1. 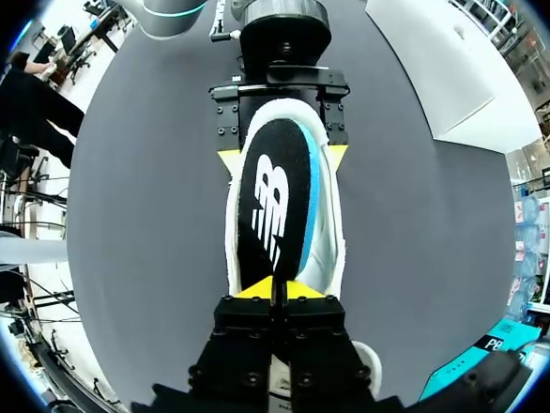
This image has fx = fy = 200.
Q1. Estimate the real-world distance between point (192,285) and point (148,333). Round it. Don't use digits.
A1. five inches

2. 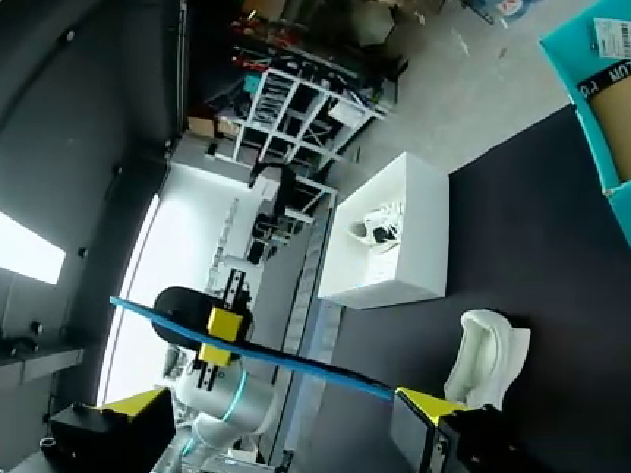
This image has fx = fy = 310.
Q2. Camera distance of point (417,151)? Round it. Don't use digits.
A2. ninety-five inches

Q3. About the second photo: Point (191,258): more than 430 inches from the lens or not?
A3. no

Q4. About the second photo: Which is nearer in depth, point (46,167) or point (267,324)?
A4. point (267,324)

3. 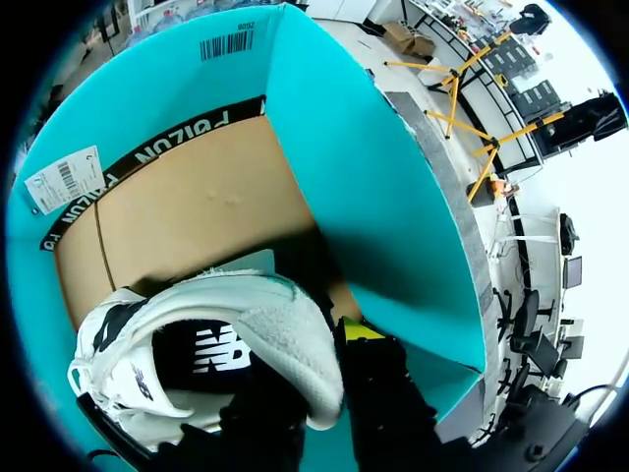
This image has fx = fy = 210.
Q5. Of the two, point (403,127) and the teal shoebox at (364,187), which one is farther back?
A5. the teal shoebox at (364,187)

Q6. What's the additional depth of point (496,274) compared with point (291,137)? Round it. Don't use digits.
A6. fifty-four inches

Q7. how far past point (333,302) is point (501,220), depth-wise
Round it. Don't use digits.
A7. fifty-seven inches

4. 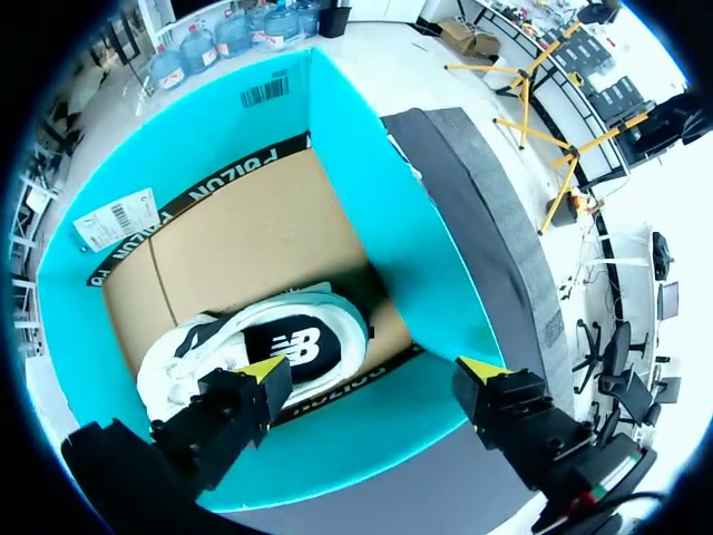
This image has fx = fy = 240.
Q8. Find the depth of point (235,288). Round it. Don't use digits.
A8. nine inches

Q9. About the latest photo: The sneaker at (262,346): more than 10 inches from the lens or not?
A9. no

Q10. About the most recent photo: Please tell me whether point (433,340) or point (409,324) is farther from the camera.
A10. point (409,324)

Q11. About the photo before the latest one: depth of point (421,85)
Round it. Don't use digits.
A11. sixty inches

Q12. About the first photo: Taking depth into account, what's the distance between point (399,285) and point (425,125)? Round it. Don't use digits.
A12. nine inches

